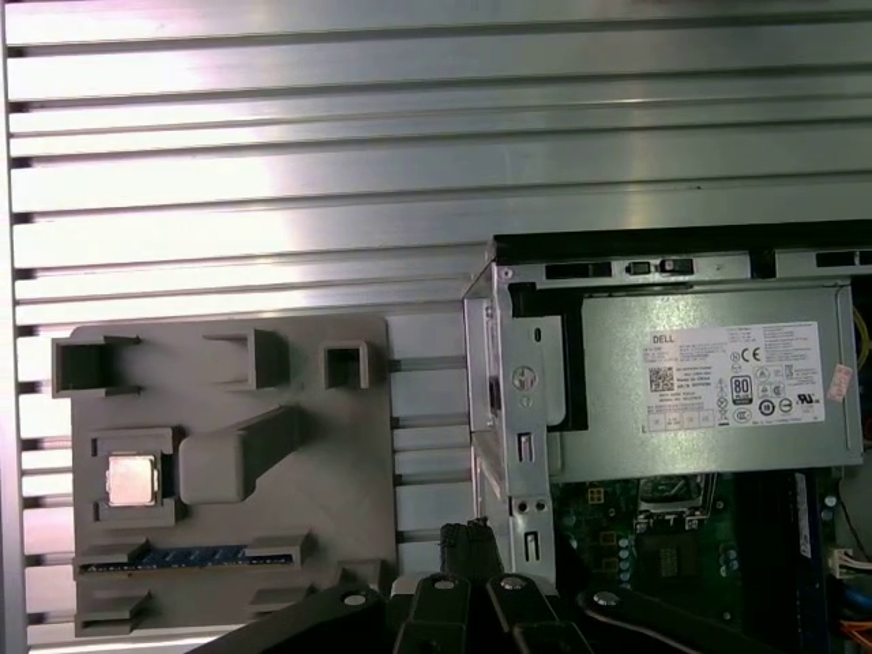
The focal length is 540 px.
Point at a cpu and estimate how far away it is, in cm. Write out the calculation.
Position in the image: (131, 480)
Edges: (106, 480), (158, 480)
Apparent size = 158 − 106 = 52 px
Actual size ≈ 3.4 cm
Distance from the camera = focal length × actual size ÷ apparent size = 540 × 3.4 ÷ 52 = 35.3 cm
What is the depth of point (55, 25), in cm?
38.4
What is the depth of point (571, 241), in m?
0.214
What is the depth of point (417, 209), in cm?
38.5
